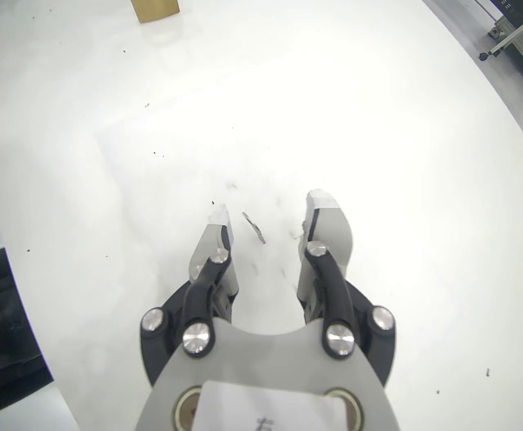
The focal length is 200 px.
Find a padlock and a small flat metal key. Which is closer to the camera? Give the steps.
Padlock: at (155, 9), depth ≈ 18.6 cm
Small flat metal key: at (255, 226), depth ≈ 15.4 cm
Comparison: 15.4 < 18.6
Answer: small flat metal key
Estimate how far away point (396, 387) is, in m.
0.14
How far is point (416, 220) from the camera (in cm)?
17.4
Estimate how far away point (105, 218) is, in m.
0.14
